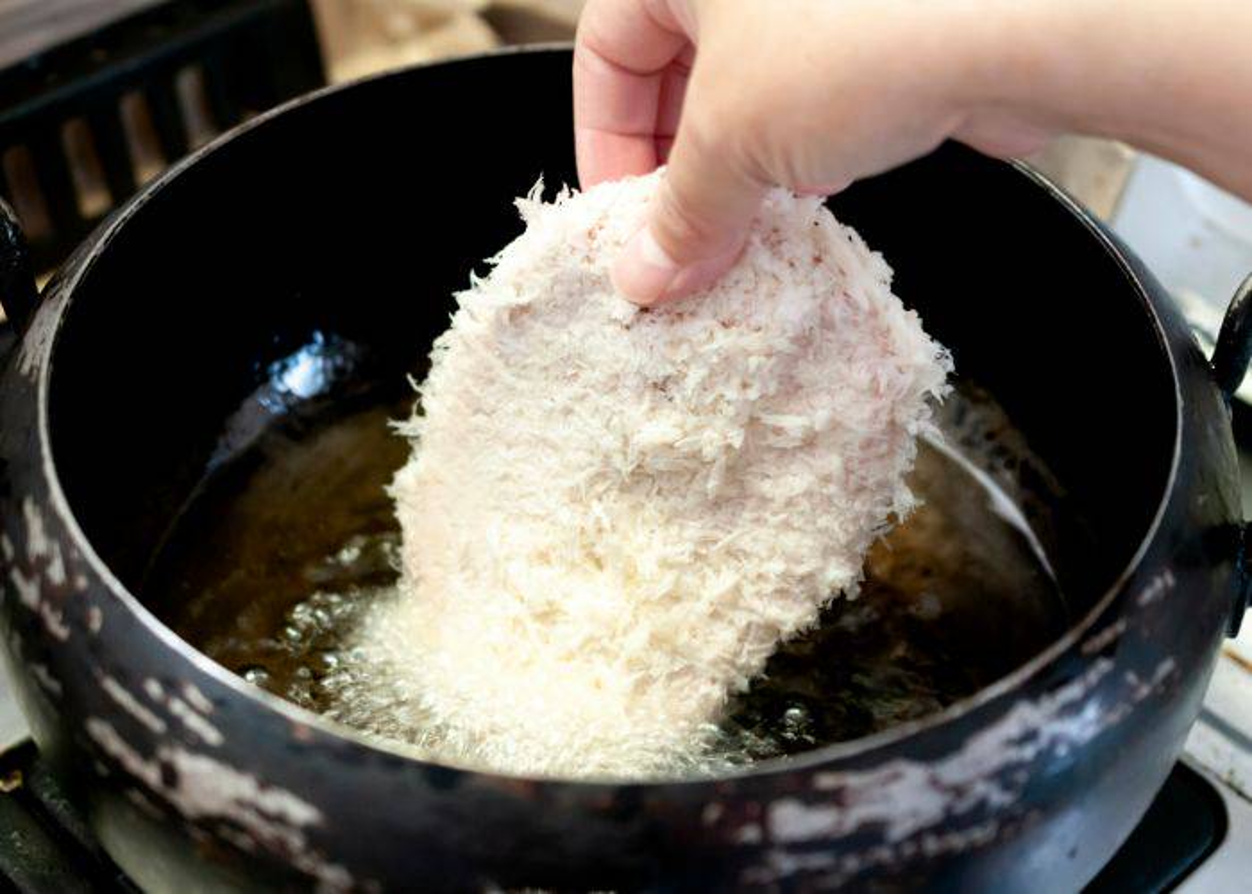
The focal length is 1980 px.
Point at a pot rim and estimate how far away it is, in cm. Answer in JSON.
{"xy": [399, 748], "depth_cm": 37.0}
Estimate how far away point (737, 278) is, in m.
0.471
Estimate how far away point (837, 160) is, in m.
0.397
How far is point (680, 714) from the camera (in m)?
0.492
